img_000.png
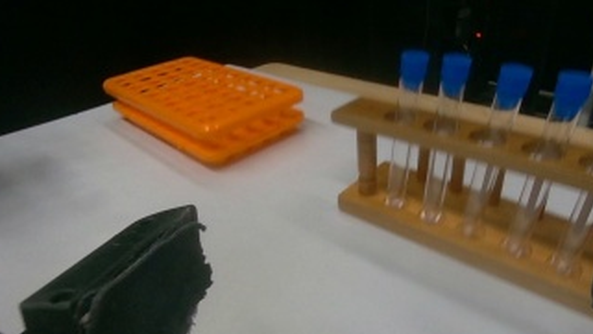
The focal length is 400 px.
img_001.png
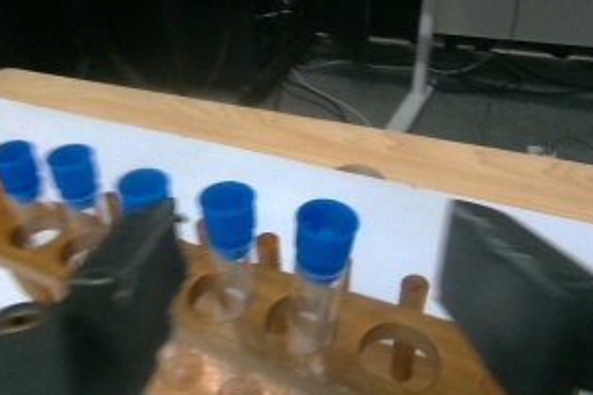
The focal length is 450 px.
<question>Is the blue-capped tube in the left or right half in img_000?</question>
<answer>Right.</answer>
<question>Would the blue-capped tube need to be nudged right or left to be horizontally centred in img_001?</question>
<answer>Right.</answer>
